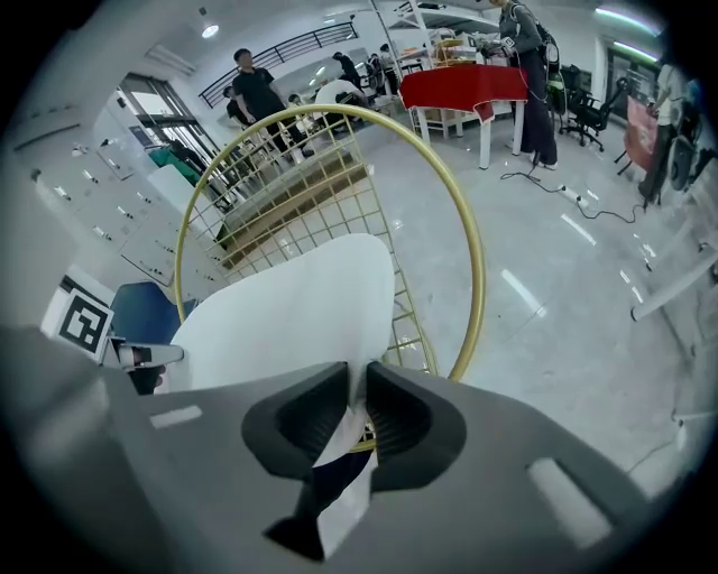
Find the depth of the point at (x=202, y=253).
128.2 centimetres
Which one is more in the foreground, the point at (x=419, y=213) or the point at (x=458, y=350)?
The point at (x=458, y=350)
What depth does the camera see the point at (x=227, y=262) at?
151.2 centimetres
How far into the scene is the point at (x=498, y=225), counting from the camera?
73.0 centimetres
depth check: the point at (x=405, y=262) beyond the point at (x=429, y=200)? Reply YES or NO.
NO
